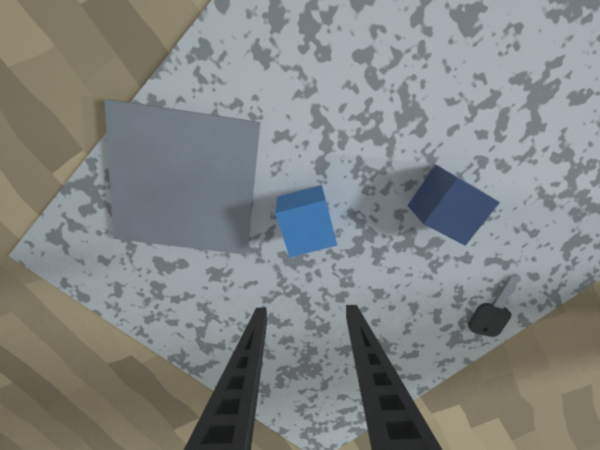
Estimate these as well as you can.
Seen from the camera, the point at 349,36 lies at a depth of 18.7 cm.
Along the camera's viewing axis, the tile near 181,176 is 21.0 cm out.
The estimated depth of the cube near 451,205 from the camera is 19.4 cm.
Of the block near 305,221 and the key near 494,312, the shallower in depth is the block.
The distance from the camera to the point at 540,211 comes out to 23.0 cm.
